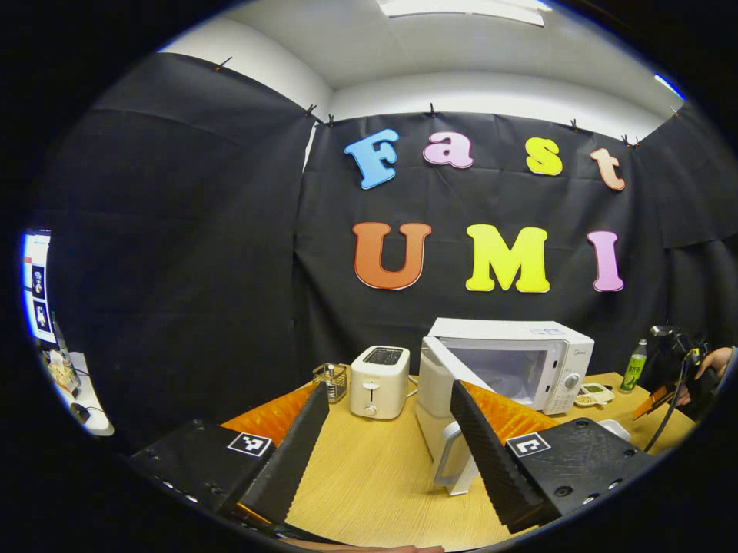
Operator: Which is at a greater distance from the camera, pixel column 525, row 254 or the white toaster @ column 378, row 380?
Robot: pixel column 525, row 254
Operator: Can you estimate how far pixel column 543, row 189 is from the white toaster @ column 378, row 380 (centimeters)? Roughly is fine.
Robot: 98 centimeters
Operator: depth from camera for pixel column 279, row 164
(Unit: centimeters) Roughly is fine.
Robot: 83 centimeters
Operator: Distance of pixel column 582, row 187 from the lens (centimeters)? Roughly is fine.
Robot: 67 centimeters
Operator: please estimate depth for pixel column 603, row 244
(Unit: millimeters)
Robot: 627 millimeters
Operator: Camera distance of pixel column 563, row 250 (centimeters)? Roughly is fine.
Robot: 71 centimeters
